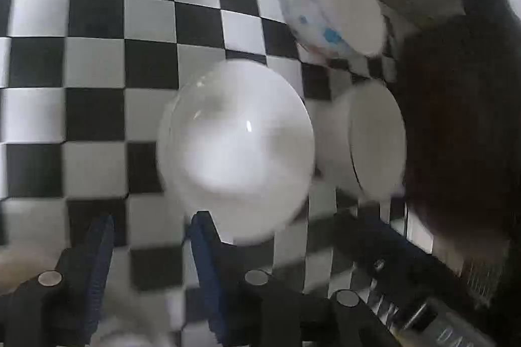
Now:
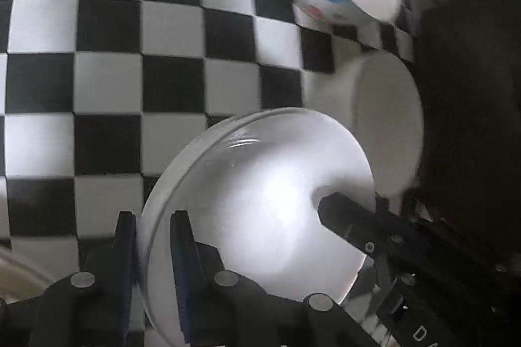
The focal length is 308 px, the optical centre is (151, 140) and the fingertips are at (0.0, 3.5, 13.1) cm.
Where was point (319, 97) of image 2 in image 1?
[320, 121]
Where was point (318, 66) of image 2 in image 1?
[318, 95]
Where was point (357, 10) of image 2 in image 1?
[350, 49]
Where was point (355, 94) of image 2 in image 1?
[351, 120]
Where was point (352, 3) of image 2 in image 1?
[346, 43]
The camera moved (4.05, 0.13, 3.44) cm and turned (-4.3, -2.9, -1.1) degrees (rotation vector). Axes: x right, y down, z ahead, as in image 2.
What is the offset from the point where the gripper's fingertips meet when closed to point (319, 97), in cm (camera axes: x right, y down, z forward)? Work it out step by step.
Match in image 1: (320, 121)
Lens distortion: too large to triangulate
Depth by eye ≈ 23.6 cm
Right of the camera ≈ 14.6 cm
Down from the camera ≈ -3.7 cm
From the fingertips = (right, down, depth) - fingertips = (14.6, -3.7, 23.6) - (0.0, 3.5, 13.1) = (14.6, -7.2, 10.5) cm
Between the fingers? no
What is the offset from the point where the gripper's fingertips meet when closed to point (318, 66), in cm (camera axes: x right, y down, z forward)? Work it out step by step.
Match in image 1: (318, 95)
Lens distortion: too large to triangulate
Depth by eye ≈ 23.6 cm
Right of the camera ≈ 14.7 cm
Down from the camera ≈ -6.5 cm
From the fingertips = (right, down, depth) - fingertips = (14.7, -6.5, 23.6) - (0.0, 3.5, 13.1) = (14.7, -10.0, 10.5) cm
Between the fingers? no
